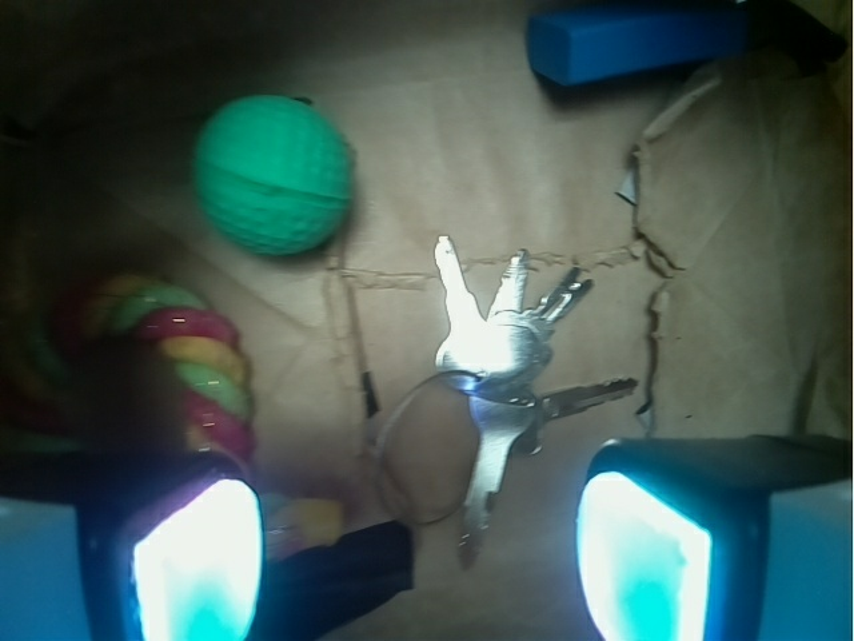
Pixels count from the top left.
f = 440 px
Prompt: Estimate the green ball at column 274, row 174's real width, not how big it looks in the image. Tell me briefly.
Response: 0.038 metres, roughly.

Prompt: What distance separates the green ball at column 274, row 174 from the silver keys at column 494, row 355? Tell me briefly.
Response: Estimated: 0.085 metres.

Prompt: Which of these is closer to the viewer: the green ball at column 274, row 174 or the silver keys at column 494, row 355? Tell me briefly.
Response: The green ball, by the look of it.

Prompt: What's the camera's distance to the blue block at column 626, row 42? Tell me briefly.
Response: Around 0.116 metres.

